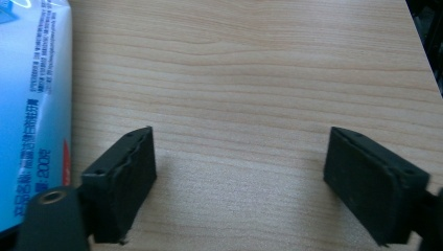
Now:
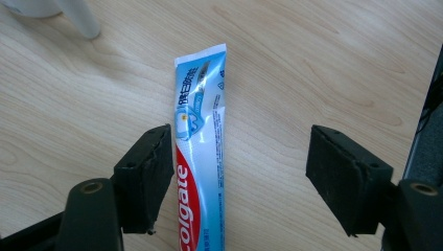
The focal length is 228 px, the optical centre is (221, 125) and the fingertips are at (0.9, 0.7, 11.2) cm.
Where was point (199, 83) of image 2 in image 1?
out of view
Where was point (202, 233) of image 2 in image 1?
out of view
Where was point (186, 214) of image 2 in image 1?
out of view
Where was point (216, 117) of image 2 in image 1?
[49, 16]
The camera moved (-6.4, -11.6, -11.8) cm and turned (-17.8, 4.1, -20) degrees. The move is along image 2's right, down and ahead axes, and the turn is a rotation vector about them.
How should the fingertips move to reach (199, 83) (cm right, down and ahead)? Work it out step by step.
Same point in image 1: out of view, so can't triangulate
Depth by eye ~ 19.6 cm
Right of the camera = (x - centre x) * depth / focal length = (199 - 221) * 19.6 / 228 = -1.9 cm
Down from the camera = (y - centre y) * depth / focal length = (83 - 125) * 19.6 / 228 = -3.6 cm
Offset = (right, down, depth) - fingertips = (-1.9, -3.6, 19.6) - (0.9, 0.7, 11.2) = (-2.8, -4.3, 8.4) cm
Between the fingers? no
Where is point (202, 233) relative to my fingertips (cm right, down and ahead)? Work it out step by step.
Same point in image 1: out of view, so can't triangulate
Depth by eye ~ 17.7 cm
Right of the camera = (x - centre x) * depth / focal length = (202 - 221) * 17.7 / 228 = -1.5 cm
Down from the camera = (y - centre y) * depth / focal length = (233 - 125) * 17.7 / 228 = 8.4 cm
Offset = (right, down, depth) - fingertips = (-1.5, 8.4, 17.7) - (0.9, 0.7, 11.2) = (-2.4, 7.7, 6.5) cm
Between the fingers? no
